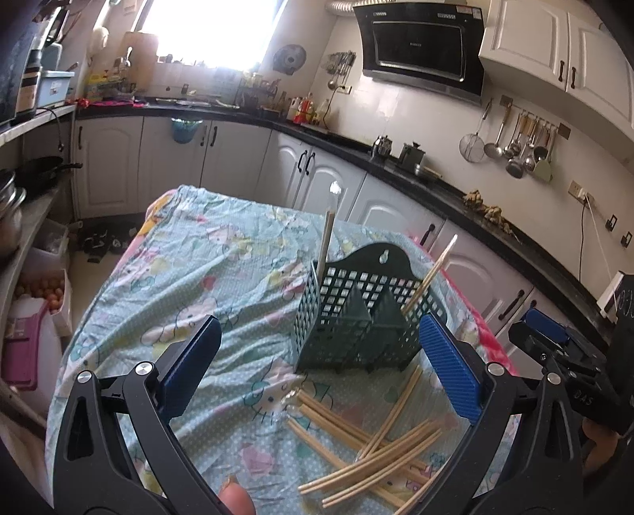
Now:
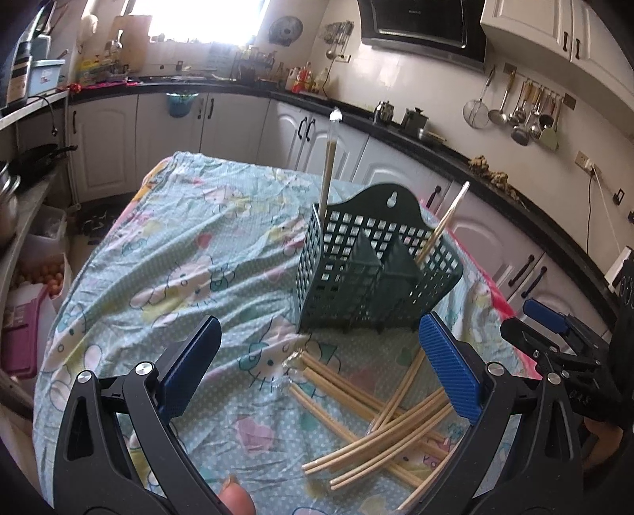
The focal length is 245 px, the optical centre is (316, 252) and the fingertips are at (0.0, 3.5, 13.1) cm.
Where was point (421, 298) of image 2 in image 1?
[408, 343]
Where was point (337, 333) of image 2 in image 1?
[330, 373]
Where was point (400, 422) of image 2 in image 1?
[386, 451]
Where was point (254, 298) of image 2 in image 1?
[255, 340]
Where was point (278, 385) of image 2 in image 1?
[277, 420]
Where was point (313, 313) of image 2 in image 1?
[309, 356]
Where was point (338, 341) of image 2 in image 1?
[331, 381]
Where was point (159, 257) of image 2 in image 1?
[167, 297]
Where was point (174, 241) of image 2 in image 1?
[180, 281]
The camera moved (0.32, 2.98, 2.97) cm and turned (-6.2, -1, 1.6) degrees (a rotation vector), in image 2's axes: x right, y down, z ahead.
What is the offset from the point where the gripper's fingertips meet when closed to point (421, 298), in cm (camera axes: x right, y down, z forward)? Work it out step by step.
Match in image 1: (408, 343)
Lens distortion: too large to triangulate
Estimated depth: about 26.9 cm
Right of the camera: about 12.4 cm
Down from the camera: about 5.5 cm
Offset = (right, down, depth) - fingertips = (12.4, 5.5, 26.9) - (0.0, 3.5, 13.1) = (12.4, 2.0, 13.8) cm
If I closed now, would that point be between the fingertips? no
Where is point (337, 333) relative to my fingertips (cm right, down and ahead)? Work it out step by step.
Match in image 1: (330, 373)
Lens distortion: small
Corrected for the turn = (330, 373) rotated by (6.2, 1, -1.6) degrees = (336, 341)
Parallax in y = 341 - 333 = 8 px, too small to triangulate
Estimated depth: about 27.3 cm
Right of the camera: about 2.4 cm
Down from the camera: about 9.4 cm
Offset = (right, down, depth) - fingertips = (2.4, 9.4, 27.3) - (0.0, 3.5, 13.1) = (2.4, 5.9, 14.2) cm
If I closed now, would that point be between the fingertips? no
